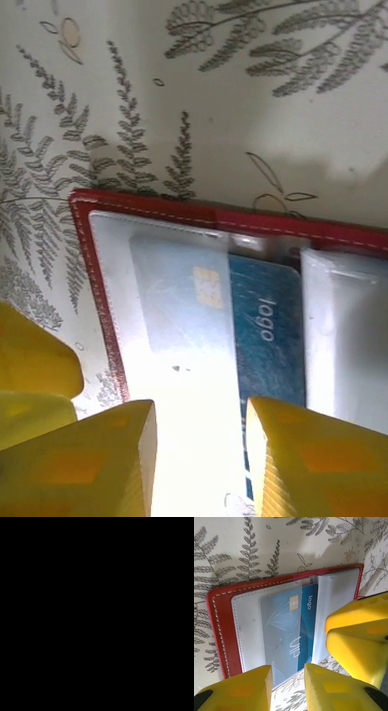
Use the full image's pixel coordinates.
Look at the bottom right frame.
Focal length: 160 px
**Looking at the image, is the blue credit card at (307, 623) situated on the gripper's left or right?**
From what I can see, right.

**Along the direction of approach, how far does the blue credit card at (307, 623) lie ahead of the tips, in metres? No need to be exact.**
It's 0.05 metres.

